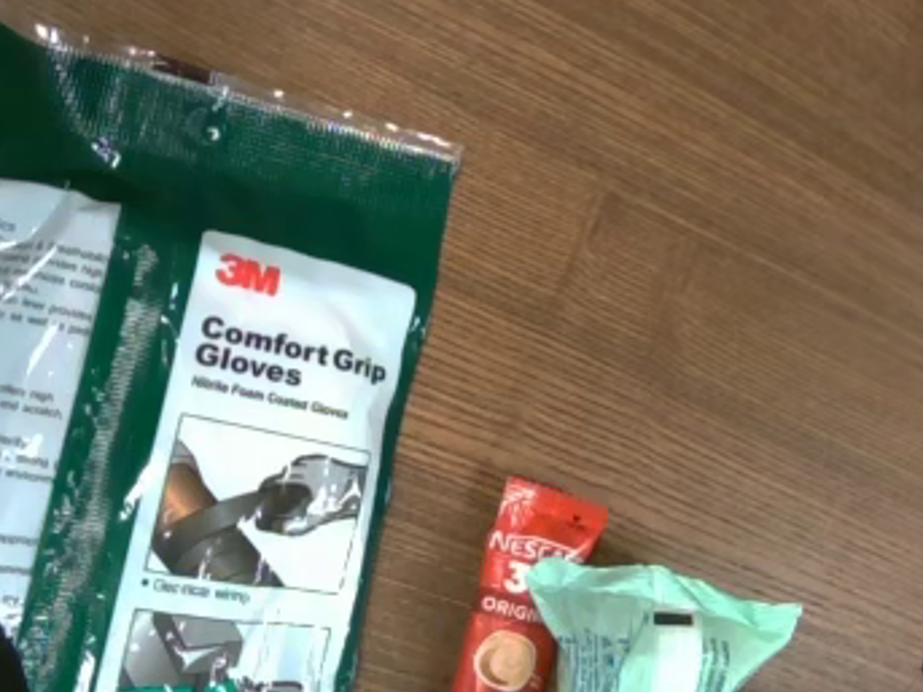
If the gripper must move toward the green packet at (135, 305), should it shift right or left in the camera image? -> left
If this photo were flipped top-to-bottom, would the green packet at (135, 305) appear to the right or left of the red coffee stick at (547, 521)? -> left
